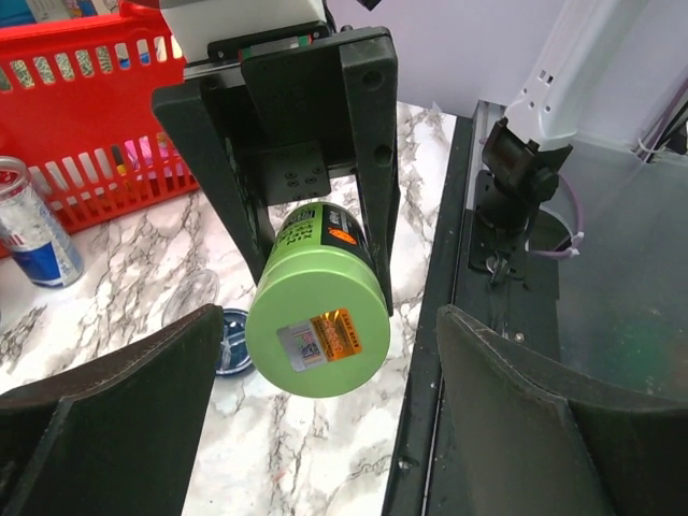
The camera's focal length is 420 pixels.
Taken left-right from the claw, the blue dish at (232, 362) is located 104 millimetres to the left.
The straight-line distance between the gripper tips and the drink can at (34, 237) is 369 millimetres.
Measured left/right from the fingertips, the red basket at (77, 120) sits 244 millimetres to the left.
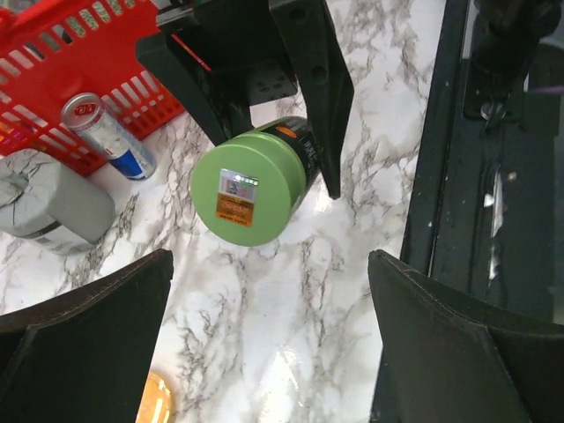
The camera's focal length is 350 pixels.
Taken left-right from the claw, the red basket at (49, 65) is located 251 millimetres to the left.
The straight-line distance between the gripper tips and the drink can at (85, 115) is 368 millimetres.
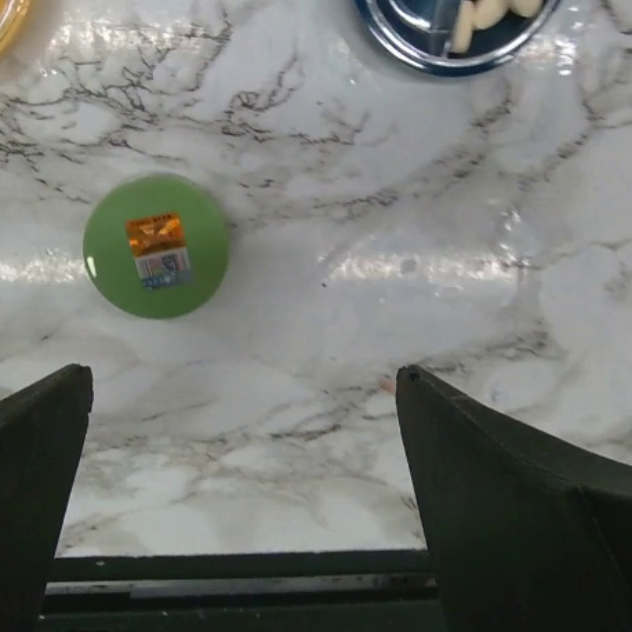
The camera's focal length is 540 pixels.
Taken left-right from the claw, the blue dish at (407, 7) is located 52 millimetres to the right.
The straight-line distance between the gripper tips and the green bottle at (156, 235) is 62 millimetres.
